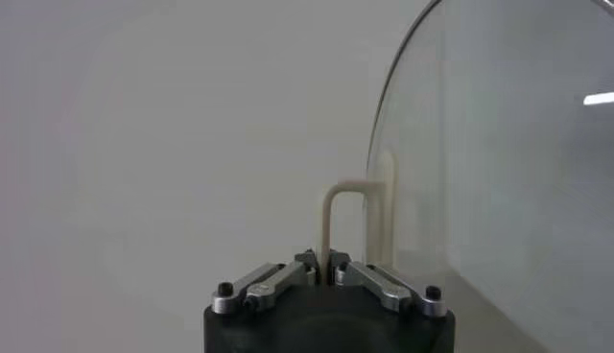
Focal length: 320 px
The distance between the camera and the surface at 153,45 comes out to 21.3 inches.
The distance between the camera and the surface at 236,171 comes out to 22.2 inches.
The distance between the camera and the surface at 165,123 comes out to 21.9 inches.
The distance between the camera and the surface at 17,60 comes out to 20.8 inches.
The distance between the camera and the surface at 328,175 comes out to 22.2 inches.
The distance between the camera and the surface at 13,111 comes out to 21.2 inches.
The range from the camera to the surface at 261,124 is 21.9 inches.
